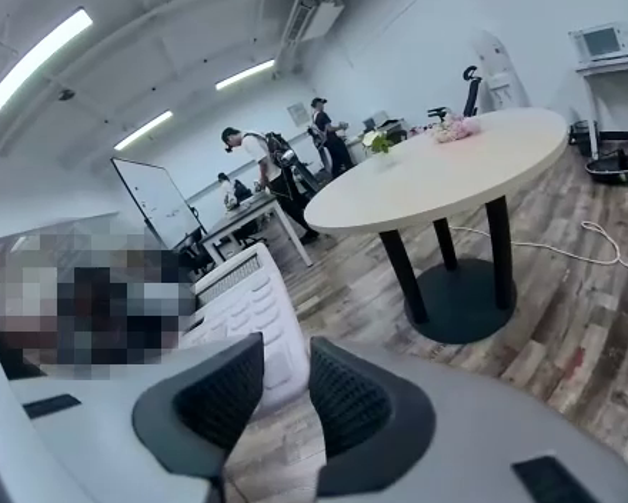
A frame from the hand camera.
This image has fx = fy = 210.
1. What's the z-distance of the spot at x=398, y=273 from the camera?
about 94.0 centimeters
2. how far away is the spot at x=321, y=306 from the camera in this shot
about 160.1 centimeters
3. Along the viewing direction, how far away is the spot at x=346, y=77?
about 362.8 centimeters
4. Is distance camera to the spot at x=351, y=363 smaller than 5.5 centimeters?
no
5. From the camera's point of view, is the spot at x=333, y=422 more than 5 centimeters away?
yes
